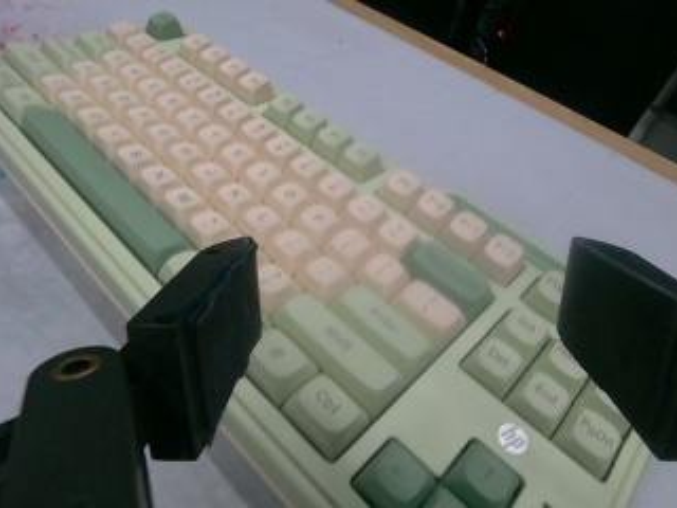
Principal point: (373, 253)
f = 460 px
Determine the vector, in mm, from the camera's origin to the Ctrl key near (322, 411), with components along x right, y down, z forward. -> (-15, 48, 139)
